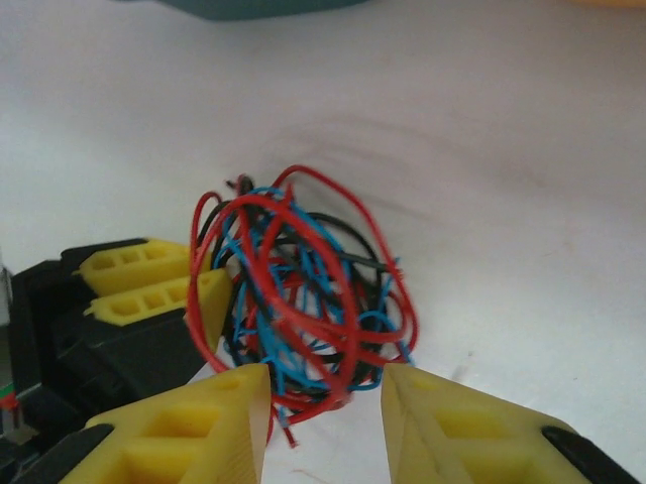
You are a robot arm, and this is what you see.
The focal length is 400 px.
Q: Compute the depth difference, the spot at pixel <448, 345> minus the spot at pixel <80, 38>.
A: about -0.074m
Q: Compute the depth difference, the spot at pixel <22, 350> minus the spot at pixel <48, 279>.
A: about -0.028m
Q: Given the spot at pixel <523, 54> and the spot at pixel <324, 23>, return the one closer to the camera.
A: the spot at pixel <523, 54>
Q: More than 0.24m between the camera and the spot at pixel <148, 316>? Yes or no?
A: no
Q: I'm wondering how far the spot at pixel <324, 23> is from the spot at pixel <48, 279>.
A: about 0.170m
